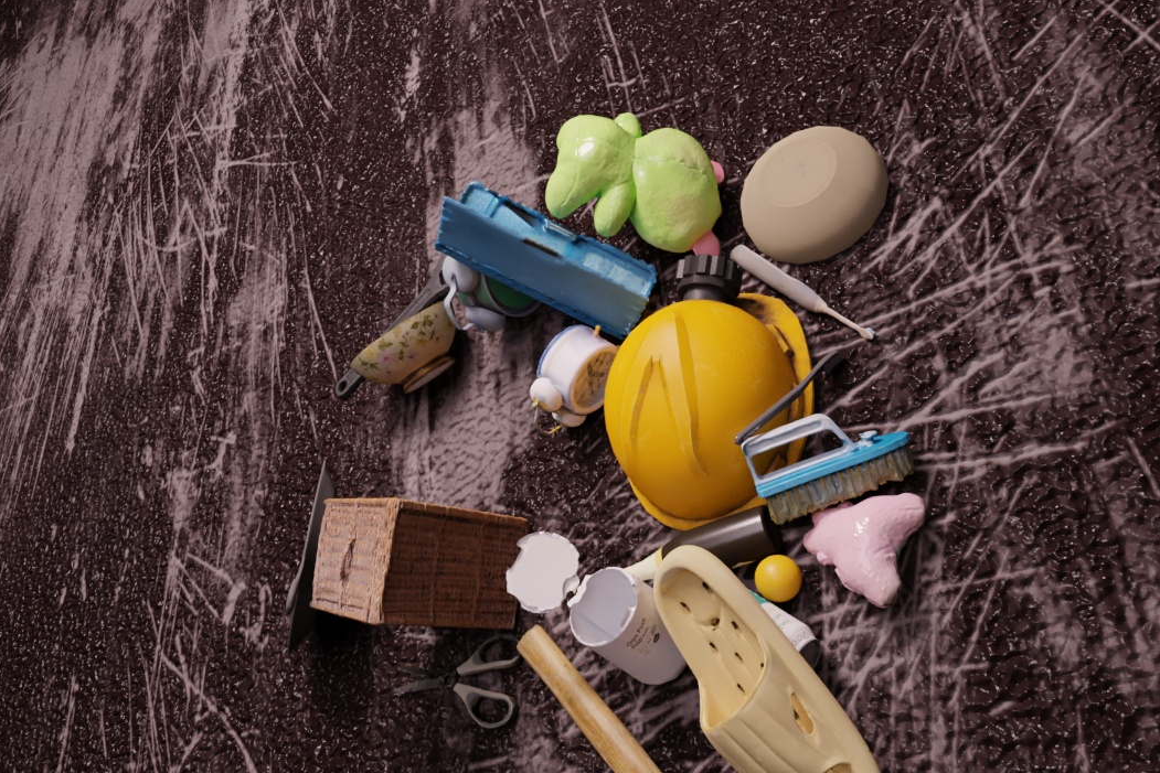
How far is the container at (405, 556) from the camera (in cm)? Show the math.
Edges: (312, 579), (517, 604)
True size across the line of sight ≈ 20.4 cm
Apparent size = √((517 - 312)² + (604 - 579)²) = 207 px
Focal length ≈ 1010 px
Depth = focal length · true size / apparent size = 1010 · 20.4 / 207 = 99.5 cm
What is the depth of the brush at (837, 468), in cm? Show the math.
Edges: (755, 488), (908, 433)
True size across the line of sight ≈ 13.9 cm
Apparent size = √((908 - 755)² + (488 - 433)²) = 163 px
Depth = focal length · true size / apparent size = 1010 · 13.9 / 163 = 86.1 cm
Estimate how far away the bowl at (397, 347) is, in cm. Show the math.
Edges: (351, 370), (445, 307)
True size across the line of sight ≈ 13.4 cm
Apparent size = √((445 - 351)² + (370 - 307)²) = 113 px
Depth = focal length · true size / apparent size = 1010 · 13.4 / 113 = 119.8 cm
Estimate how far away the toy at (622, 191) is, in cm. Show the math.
Edges: (545, 189), (719, 189)
True size across the line of sight ≈ 18.5 cm
Apparent size = 719 - 545 = 174 px
Depth = focal length · true size / apparent size = 1010 · 18.5 / 174 = 107.4 cm
